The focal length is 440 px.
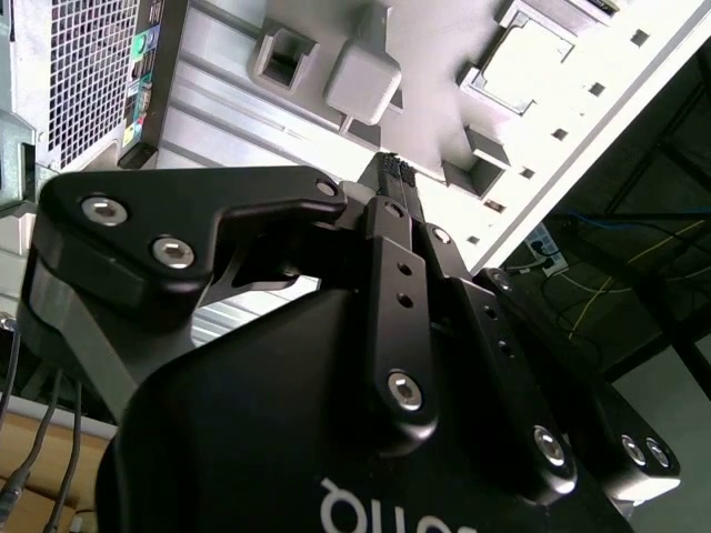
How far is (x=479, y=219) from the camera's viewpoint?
0.409 meters

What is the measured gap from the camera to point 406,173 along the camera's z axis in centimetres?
17.2

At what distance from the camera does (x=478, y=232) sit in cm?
41.8

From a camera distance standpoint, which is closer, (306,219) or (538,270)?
(306,219)

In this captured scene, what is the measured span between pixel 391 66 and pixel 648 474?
0.173m

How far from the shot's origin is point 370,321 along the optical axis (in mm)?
82

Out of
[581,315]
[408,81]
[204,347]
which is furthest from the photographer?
[581,315]

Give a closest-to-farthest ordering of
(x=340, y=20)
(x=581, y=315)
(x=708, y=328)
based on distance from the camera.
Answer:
1. (x=340, y=20)
2. (x=708, y=328)
3. (x=581, y=315)

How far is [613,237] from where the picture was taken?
4.427 feet

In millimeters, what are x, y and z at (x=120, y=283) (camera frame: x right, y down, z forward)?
(-37, 3, 70)

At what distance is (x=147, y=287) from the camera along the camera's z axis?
6.9 cm

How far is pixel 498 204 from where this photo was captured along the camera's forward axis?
0.402 metres

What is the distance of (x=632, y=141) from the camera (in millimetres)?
1161

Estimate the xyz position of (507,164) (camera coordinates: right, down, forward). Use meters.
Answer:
(0.113, -0.074, 0.324)

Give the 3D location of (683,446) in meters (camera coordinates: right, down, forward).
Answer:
(1.090, 0.600, 1.433)

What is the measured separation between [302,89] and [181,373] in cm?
31.3

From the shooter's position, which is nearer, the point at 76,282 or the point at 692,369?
the point at 76,282

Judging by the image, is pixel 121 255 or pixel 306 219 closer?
pixel 121 255

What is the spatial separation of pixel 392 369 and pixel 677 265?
169.9cm

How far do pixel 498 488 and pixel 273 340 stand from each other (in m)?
0.045

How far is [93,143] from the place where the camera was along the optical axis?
276 mm

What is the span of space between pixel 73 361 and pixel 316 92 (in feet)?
0.973
